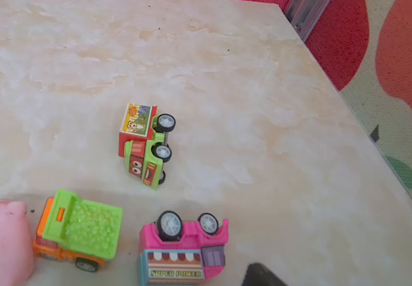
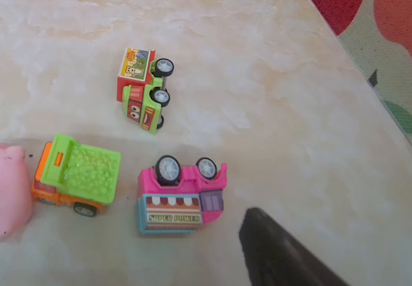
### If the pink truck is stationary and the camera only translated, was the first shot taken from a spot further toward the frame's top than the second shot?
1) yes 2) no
1)

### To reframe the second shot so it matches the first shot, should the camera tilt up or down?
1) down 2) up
2)

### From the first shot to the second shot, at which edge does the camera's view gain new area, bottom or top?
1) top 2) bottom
2)

